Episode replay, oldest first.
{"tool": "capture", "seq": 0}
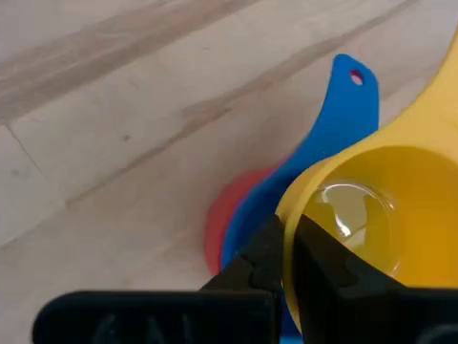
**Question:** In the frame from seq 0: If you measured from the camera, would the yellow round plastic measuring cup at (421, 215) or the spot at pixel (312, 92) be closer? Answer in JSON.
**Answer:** {"value": "yellow round plastic measuring cup at (421, 215)"}

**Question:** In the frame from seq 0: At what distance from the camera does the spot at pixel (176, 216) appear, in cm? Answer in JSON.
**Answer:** {"value_cm": 17.7}

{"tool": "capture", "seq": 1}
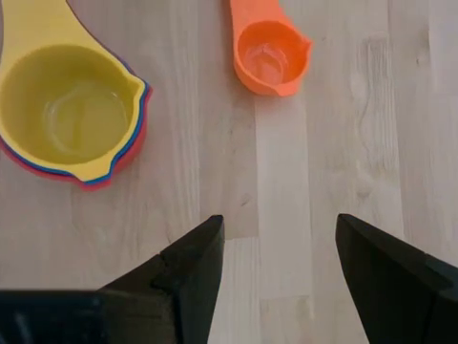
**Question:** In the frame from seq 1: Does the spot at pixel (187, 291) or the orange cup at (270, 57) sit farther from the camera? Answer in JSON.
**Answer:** {"value": "orange cup at (270, 57)"}

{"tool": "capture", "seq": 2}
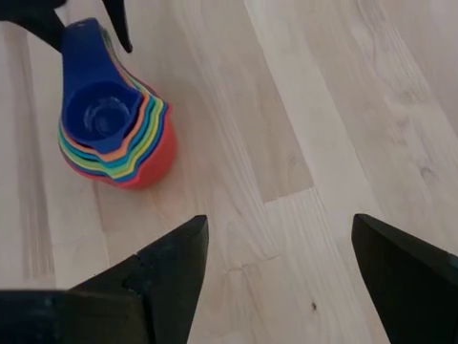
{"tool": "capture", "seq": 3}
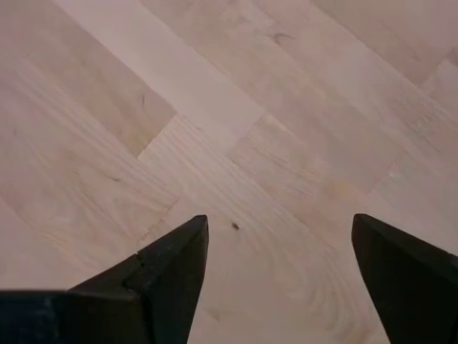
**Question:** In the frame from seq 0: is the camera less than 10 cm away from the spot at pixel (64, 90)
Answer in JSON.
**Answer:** {"value": false}

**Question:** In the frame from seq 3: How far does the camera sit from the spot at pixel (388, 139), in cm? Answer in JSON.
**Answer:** {"value_cm": 23.2}

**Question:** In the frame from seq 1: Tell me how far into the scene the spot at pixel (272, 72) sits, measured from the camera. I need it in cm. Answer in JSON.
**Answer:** {"value_cm": 26.4}

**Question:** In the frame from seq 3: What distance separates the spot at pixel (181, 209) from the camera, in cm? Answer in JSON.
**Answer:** {"value_cm": 23.8}

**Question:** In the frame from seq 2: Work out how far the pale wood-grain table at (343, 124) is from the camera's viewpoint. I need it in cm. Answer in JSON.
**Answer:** {"value_cm": 28.4}

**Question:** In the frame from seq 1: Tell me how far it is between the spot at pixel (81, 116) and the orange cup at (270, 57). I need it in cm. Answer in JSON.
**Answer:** {"value_cm": 15.7}

